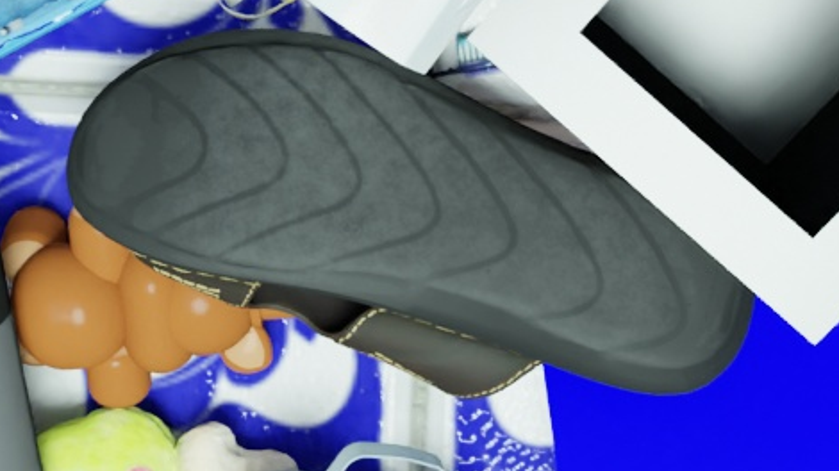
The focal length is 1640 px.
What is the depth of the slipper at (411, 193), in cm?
63.7
